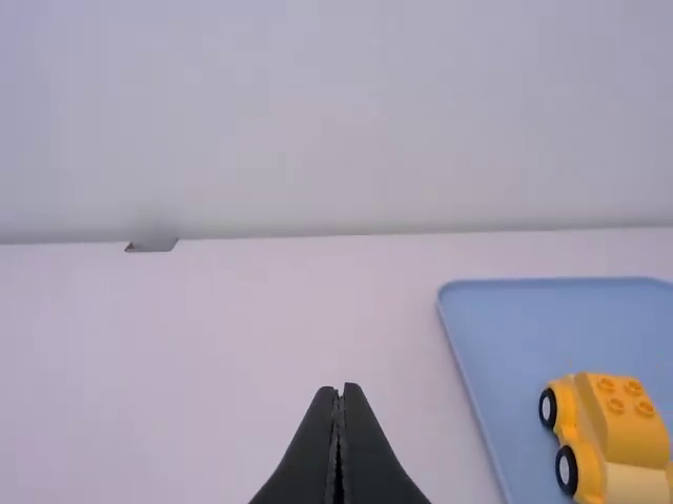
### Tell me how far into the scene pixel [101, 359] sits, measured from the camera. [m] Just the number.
0.375

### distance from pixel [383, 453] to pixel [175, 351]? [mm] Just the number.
364

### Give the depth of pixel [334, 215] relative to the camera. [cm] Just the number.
58.6

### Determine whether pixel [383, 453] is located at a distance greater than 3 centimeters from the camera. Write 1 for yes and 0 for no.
1

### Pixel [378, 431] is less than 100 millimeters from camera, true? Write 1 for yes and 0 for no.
1

